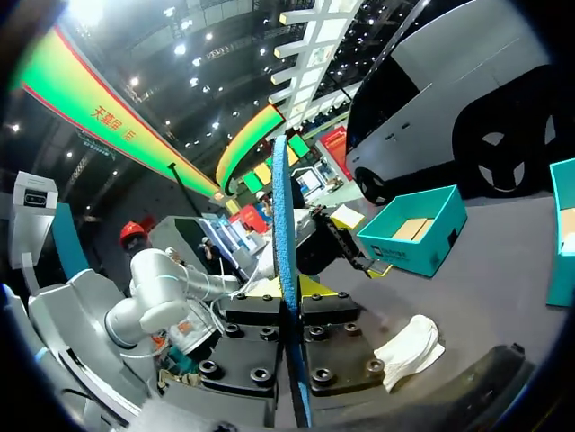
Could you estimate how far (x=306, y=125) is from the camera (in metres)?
7.927

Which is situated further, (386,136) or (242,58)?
(242,58)

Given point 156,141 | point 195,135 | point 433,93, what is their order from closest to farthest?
point 433,93, point 156,141, point 195,135

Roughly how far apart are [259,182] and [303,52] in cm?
532.7

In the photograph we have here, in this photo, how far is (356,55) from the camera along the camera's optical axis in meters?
5.840

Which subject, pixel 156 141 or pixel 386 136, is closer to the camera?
pixel 386 136

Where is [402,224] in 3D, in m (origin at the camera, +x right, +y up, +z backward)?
(0.544, -0.085, -0.827)

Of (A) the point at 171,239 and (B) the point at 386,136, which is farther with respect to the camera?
(A) the point at 171,239

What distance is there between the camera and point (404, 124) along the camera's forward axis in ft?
6.009

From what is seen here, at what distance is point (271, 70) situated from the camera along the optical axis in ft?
17.873

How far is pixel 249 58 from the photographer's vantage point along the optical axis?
4549 millimetres

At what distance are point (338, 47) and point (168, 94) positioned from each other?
6.180m

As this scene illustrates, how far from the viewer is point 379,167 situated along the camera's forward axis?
9.735 feet

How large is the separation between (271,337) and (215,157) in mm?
8609

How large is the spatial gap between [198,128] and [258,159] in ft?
9.356

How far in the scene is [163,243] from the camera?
428.6 cm

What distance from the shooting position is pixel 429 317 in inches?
12.61

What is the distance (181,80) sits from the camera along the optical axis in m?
3.875

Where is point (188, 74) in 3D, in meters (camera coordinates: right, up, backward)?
(-2.945, 3.778, -3.850)

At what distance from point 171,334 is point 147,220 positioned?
694.3cm

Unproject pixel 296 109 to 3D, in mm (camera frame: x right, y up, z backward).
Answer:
(186, 4261, -7561)

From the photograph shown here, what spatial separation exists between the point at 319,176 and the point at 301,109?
3131mm

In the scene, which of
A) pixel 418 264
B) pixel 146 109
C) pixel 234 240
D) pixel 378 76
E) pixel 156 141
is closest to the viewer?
pixel 418 264
